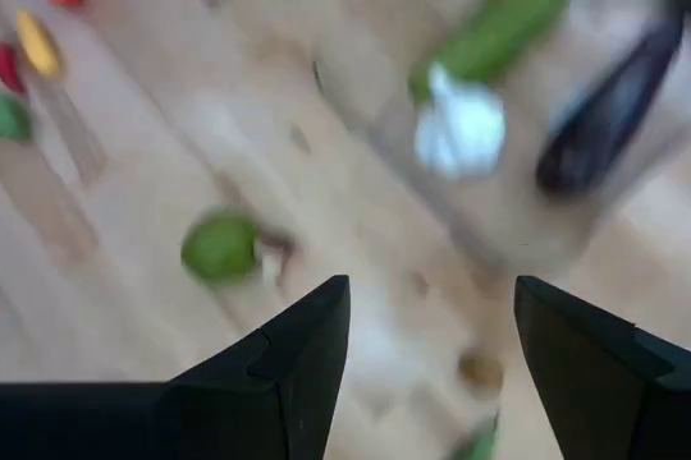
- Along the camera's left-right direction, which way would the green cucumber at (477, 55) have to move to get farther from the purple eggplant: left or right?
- Left
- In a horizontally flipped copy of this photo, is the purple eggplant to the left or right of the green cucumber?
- Left
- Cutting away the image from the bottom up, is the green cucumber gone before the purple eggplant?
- No
